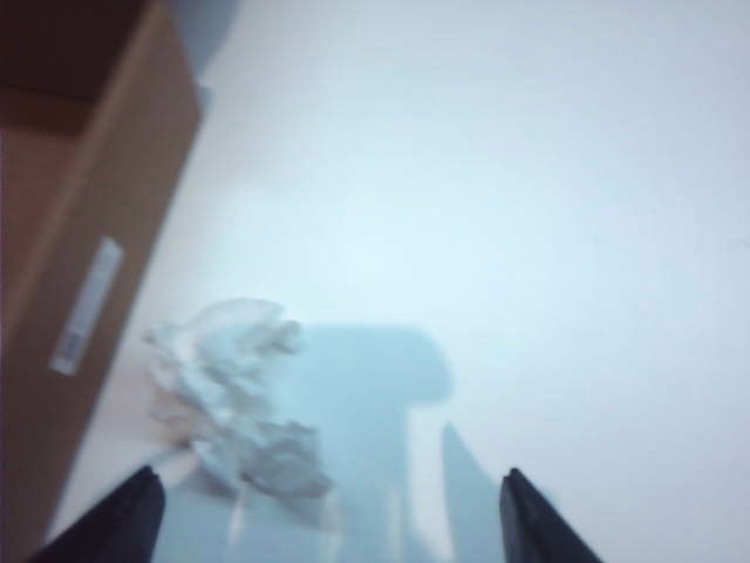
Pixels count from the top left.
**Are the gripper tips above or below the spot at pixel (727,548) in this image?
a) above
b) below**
a

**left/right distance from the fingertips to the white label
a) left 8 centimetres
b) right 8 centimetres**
a

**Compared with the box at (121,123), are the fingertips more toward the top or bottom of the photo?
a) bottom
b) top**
a

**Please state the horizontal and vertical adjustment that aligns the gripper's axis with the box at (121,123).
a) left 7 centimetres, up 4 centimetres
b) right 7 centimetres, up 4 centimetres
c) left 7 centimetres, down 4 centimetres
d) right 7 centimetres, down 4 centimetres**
a

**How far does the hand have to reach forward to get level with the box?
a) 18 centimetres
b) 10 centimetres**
b

